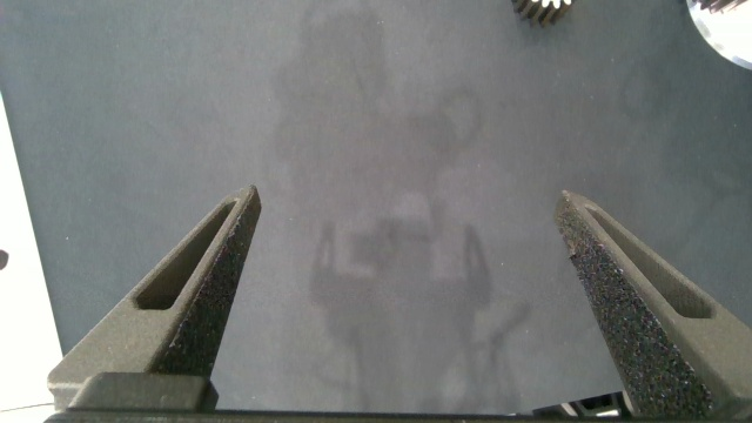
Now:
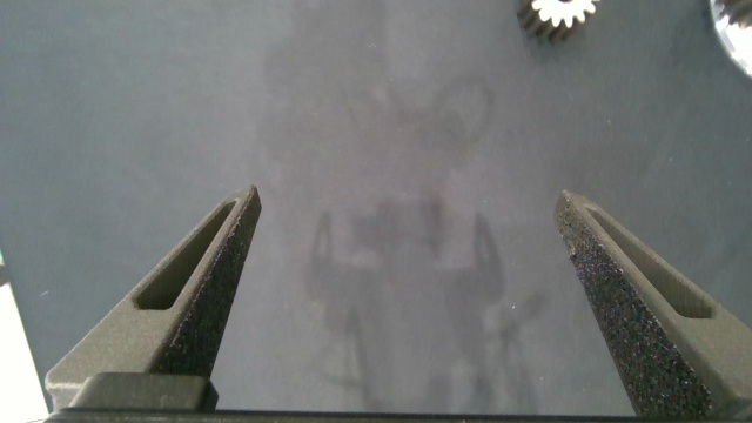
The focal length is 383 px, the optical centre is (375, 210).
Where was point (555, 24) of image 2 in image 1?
[544, 5]
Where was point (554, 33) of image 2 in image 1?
[543, 15]
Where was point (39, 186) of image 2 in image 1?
[70, 144]
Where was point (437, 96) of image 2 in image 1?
[437, 71]
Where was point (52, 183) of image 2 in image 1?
[82, 142]
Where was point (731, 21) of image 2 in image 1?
[702, 7]
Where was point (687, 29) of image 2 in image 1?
[663, 17]
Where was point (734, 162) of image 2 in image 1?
[706, 136]
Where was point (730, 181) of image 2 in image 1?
[702, 153]
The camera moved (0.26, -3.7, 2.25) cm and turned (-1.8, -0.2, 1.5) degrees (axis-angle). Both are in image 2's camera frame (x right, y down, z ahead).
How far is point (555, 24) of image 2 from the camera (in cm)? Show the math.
Match in image 1: (544, 5)
Lens distortion: small
With the camera's turn undone = (544, 5) rotated by (1.8, 0.2, -1.5) degrees = (543, -16)
Shift in y = -16 - 24 = -40 px
Pixels from centre = -16 - 210 = -226 px
Depth = (focal length × move down - pixels from centre × move ahead) / shift = (383 × (-3.7) - (-226) × 2.25) / (-40) = (-1417.1 - (-508.5)) / (-40) = -908.6 / (-40) = 22.7 cm
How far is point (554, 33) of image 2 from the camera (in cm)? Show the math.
Match in image 1: (543, 15)
Lens distortion: small
With the camera's turn undone = (543, 15) rotated by (1.8, 0.2, -1.5) degrees = (542, -5)
Shift in y = -5 - 33 = -38 px
Pixels from centre = -5 - 210 = -215 px
Depth = (focal length × move down - pixels from centre × move ahead) / shift = (383 × (-3.7) - (-215) × 2.25) / (-38) = (-1417.1 - (-483.75)) / (-38) = -933.35 / (-38) = 24.6 cm
